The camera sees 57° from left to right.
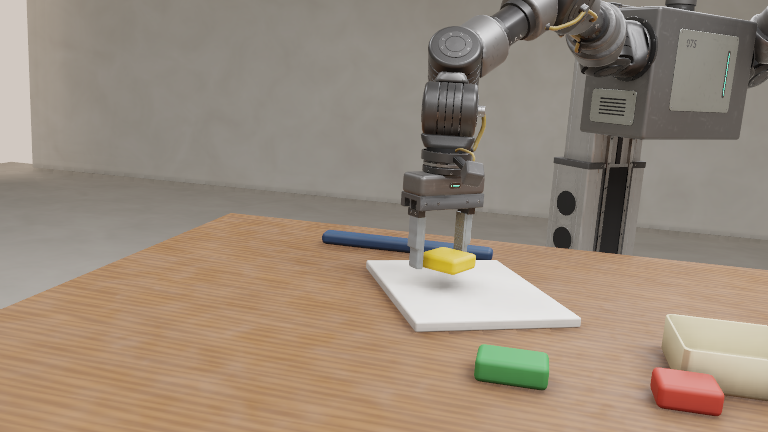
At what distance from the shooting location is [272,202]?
5.761 meters

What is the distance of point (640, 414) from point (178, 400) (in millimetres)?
431

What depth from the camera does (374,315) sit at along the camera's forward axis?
0.898 metres

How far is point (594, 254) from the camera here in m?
1.299

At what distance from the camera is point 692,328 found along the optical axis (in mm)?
829

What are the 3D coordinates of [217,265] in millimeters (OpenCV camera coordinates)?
(-254, 75, 1077)

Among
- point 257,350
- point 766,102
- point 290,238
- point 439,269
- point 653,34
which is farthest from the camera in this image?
point 766,102

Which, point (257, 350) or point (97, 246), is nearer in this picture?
point (257, 350)

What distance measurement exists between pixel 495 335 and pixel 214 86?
5750 mm

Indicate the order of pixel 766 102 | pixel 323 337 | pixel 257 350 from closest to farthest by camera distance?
pixel 257 350
pixel 323 337
pixel 766 102

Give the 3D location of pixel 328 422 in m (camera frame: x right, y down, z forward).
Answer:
(-0.049, 0.181, 0.618)

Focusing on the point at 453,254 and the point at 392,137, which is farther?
the point at 392,137

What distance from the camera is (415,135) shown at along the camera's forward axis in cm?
591.8

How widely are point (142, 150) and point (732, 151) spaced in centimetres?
500.1

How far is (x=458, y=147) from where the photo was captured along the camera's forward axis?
95.4 cm

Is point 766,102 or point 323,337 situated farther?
point 766,102

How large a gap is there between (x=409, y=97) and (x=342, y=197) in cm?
104.2

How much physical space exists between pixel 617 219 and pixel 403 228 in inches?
132.04

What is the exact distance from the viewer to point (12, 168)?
6.628 meters

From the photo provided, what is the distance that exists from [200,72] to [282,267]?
5.504 metres

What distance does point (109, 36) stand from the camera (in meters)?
6.344

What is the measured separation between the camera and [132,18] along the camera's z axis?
6.266 metres

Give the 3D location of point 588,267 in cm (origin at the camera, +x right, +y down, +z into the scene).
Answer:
(34.8, 8.8, 120.3)
